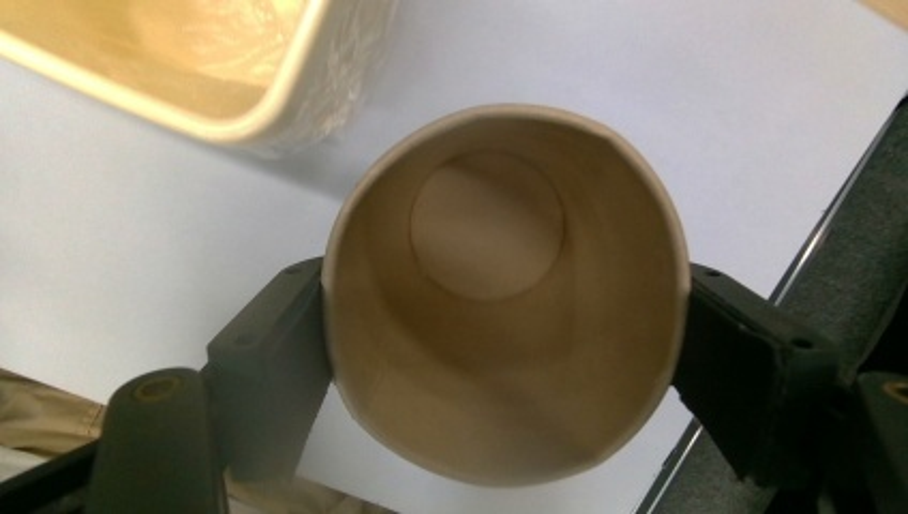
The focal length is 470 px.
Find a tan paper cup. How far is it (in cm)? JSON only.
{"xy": [504, 290], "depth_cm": 17.8}
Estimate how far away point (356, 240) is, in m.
0.096
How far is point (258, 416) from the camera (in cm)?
6.8
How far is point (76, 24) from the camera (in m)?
0.242
